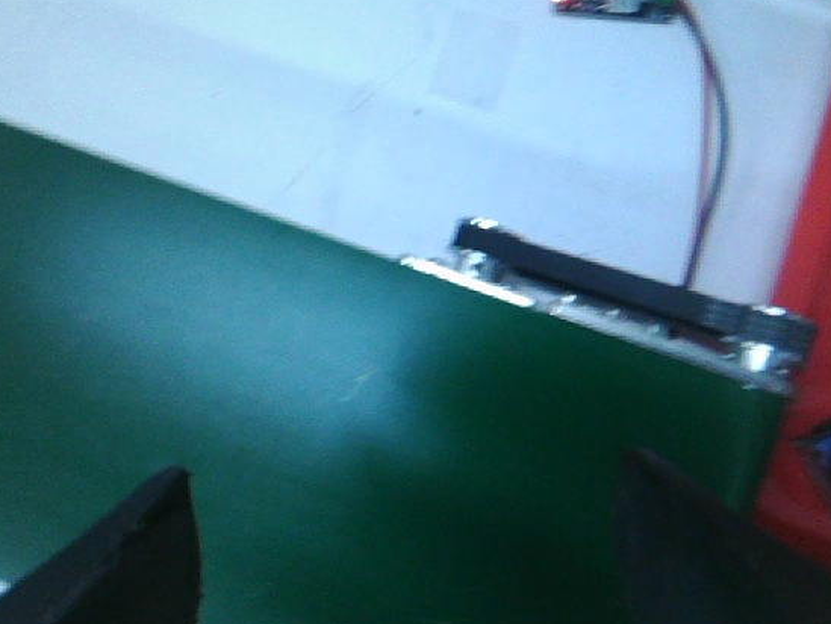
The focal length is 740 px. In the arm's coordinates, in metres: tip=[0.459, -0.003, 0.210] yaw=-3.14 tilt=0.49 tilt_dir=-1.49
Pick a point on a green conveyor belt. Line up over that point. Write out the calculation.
Green conveyor belt: pixel (398, 439)
Spot straight below the gripper: (430, 464)
Error right in the image ≈ -0.010 m
Error up in the image ≈ 0.008 m
Image right, in the arm's axes = (cos(yaw), sin(yaw)) = (cos(-3.14), sin(-3.14)) = (-1.000, -0.002)
Image up, in the arm's axes = (-sin(yaw), cos(yaw)) = (0.002, -1.000)
Move = error right * image right + error up * image up = -0.010 * (-1.000, -0.002) + 0.008 * (0.002, -1.000) = (0.010, -0.008) m
Target = tip + move = (0.459, -0.003) + (0.010, -0.008) = (0.469, -0.011) m
Distance to move = sqrt(0.010^2 + (-0.008)^2) = 0.013 m
Lined up to begin with (within 0.02 m)? 0.013 < 0.02, so yes
